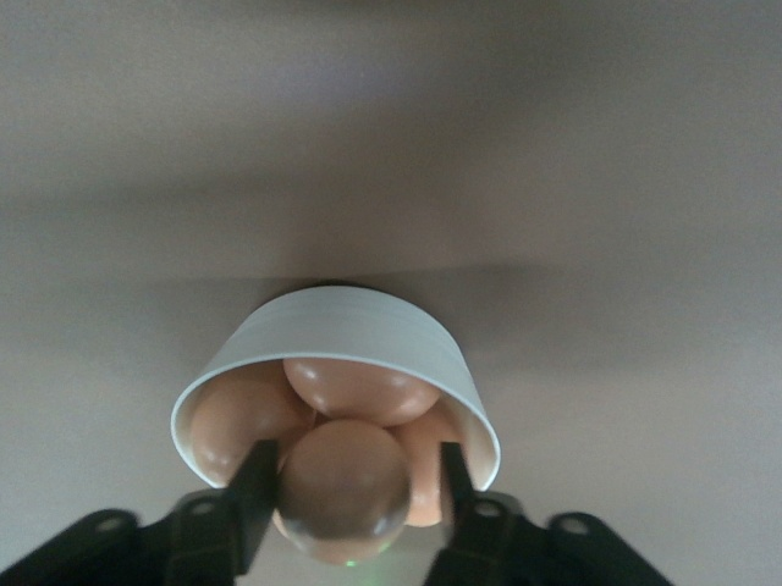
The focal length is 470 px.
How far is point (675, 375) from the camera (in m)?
0.205
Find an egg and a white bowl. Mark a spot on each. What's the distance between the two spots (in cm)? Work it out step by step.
Egg: at (343, 485), depth ≈ 13.7 cm
White bowl: at (336, 327), depth ≈ 14.8 cm
Difference across the image ≈ 4.5 cm
Depth difference = 14.8 − 13.7 = 1.1 cm
Total distance = √(difference across the image² + depth difference²) = √(4.5² + 1.1²) = 4.6 cm
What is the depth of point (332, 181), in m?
0.149
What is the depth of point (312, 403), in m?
0.161
